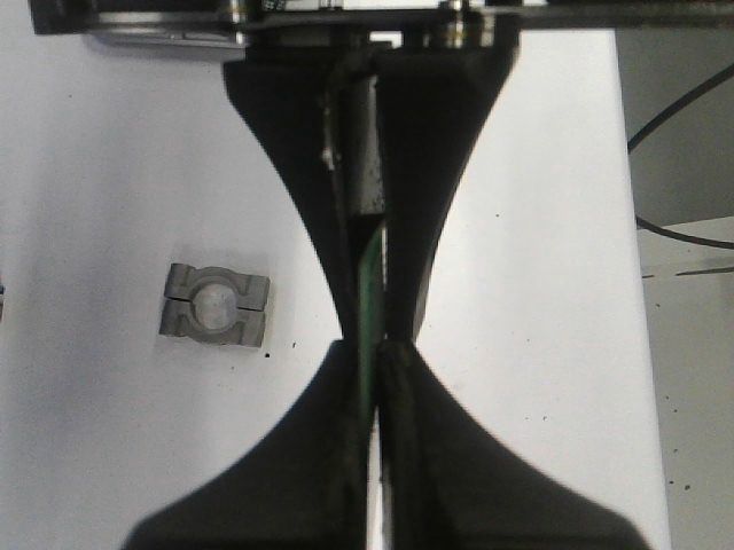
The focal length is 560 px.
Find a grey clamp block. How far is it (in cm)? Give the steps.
Location: (215, 304)
Endpoints: (167, 299), (262, 311)
Span in the image = sqrt((262 - 167)^2 + (311 - 299)^2) = 96 px
Physical span: about 5.0 cm
Distance from the camera = focal length * physical span / span in the image = 560 * 5.0 / 96 = 29.2 cm
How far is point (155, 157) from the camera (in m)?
0.323
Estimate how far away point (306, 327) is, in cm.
30.6
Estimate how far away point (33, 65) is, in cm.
33.2
